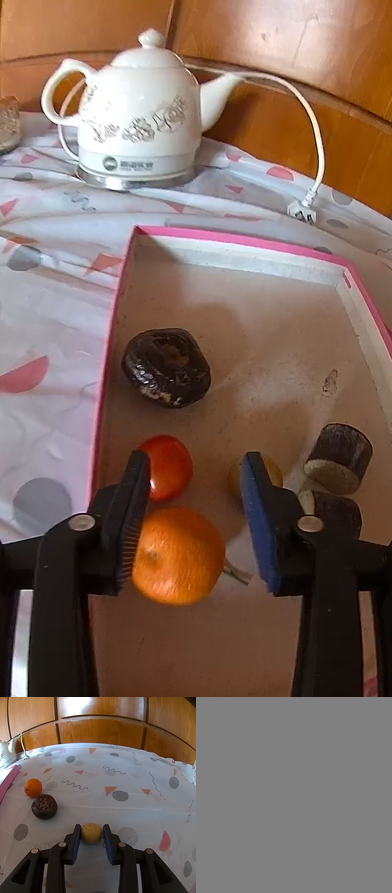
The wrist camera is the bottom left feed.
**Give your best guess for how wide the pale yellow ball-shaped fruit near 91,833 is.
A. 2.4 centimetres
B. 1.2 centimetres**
A.

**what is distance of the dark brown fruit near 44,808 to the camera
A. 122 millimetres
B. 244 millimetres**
A.

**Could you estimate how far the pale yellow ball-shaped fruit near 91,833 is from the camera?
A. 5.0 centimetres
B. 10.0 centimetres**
B.

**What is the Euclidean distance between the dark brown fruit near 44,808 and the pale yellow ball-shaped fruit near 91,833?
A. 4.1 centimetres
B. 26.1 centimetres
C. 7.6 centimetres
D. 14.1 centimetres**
C.

